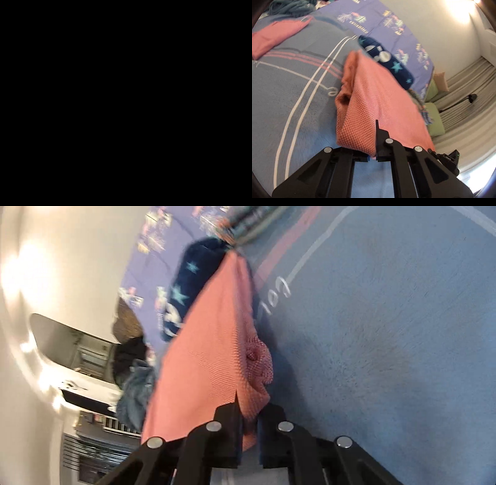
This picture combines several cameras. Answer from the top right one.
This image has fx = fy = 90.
The navy star cloth at pixel [389, 61] is at a depth of 41.5 cm.
The spot at pixel [356, 151] appears at a camera distance of 7.3 cm.
Of the spot at pixel [336, 25] and the spot at pixel [334, 67], the one farther from the camera is the spot at pixel [336, 25].
The camera sees the spot at pixel [360, 173] at a depth of 9.1 cm.
The spot at pixel [309, 82] lies at roughly 10.9 cm from the camera.
Weighing the spot at pixel [345, 22] against the spot at pixel [307, 147] for camera distance, the nearer is the spot at pixel [307, 147].
The Euclidean distance from the spot at pixel [356, 151] to the navy star cloth at pixel [389, 61] measures 42.0 cm.
